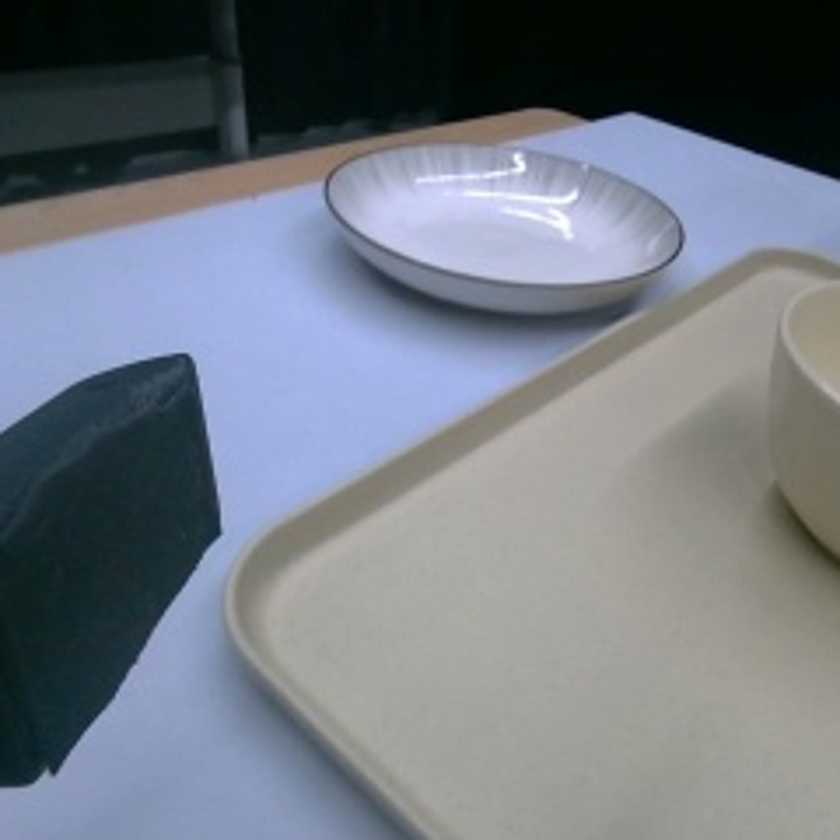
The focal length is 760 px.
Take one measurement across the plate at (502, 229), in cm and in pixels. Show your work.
Physical size: about 17.3 cm
Opposite edges: (327, 203), (677, 253)
Apparent size = sqrt((677 - 327)^2 + (253 - 203)^2) = 354 px
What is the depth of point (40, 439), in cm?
6.4
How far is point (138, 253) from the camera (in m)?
0.36
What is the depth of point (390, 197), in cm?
41.4
